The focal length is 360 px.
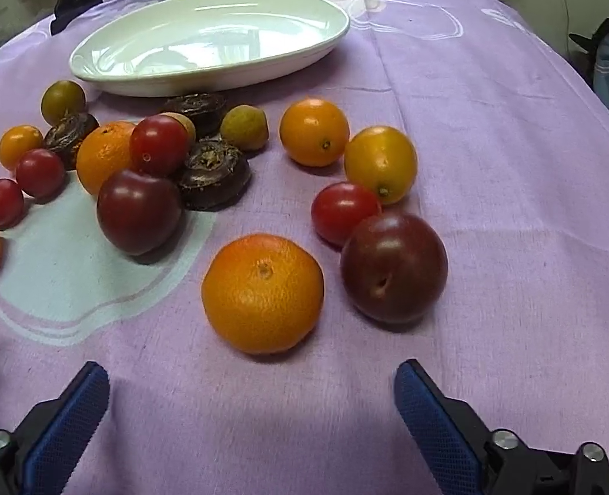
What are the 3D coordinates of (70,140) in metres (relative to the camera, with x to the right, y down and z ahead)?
(-0.146, -0.071, 0.189)

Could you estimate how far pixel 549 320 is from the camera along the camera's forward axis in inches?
5.37

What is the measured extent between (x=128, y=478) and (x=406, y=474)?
97mm

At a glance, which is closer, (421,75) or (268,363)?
(268,363)

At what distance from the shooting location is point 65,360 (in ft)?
0.399

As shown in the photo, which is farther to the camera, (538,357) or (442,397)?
(538,357)

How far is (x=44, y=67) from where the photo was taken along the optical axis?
0.320 metres

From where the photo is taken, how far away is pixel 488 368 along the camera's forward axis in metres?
0.126

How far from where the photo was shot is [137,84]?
203 mm

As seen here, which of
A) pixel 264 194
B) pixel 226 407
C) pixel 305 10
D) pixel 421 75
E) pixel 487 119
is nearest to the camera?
pixel 226 407

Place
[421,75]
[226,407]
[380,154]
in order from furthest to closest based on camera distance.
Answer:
[421,75], [380,154], [226,407]

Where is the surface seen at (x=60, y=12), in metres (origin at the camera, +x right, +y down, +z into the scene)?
(-0.410, -0.431, 0.433)

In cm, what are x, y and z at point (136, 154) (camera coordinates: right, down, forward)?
(-7.5, -4.3, 14.9)

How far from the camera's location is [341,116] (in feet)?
0.591

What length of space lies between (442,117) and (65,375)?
26.6 cm

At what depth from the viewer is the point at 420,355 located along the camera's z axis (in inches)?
5.15

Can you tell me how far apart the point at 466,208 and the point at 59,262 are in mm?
212

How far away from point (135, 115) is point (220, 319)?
0.633 ft

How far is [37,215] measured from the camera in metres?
0.173

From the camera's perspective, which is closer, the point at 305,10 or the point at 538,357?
the point at 538,357

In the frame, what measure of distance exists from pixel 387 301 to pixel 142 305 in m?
0.099

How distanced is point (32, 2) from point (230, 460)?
169.0cm

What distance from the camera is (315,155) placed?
0.180 metres
